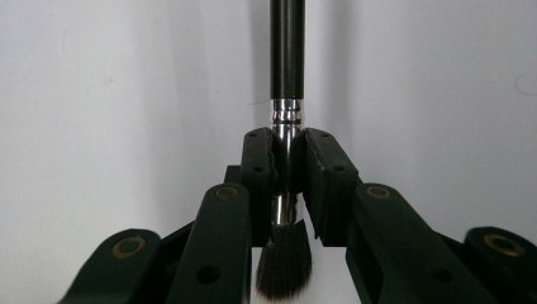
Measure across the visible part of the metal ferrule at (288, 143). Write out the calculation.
Real span ≈ 4.0 cm
Edge pixels: (288, 99), (288, 223)
Span in pixels = 223 - 99 = 124 px
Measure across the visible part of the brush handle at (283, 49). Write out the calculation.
Real span ≈ 1.0 cm
Edge pixels: (271, 49), (303, 49)
Span in pixels = 303 - 271 = 32 px
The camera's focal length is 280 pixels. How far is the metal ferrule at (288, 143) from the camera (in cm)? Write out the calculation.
Depth = focal length · real span / span in pixels = 280 · 4.0 / 124 = 9.0 cm
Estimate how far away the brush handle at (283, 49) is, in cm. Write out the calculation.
Depth = focal length · real span / span in pixels = 280 · 1.0 / 32 = 8.8 cm
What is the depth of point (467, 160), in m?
0.14
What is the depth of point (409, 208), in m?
0.06
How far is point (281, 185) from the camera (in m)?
0.09
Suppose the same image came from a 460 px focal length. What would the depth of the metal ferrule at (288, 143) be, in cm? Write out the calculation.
Depth = focal length · real span / span in pixels = 460 · 4.0 / 124 = 14.8 cm
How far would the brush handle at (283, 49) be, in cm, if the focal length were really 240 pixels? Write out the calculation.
Depth = focal length · real span / span in pixels = 240 · 1.0 / 32 = 7.5 cm
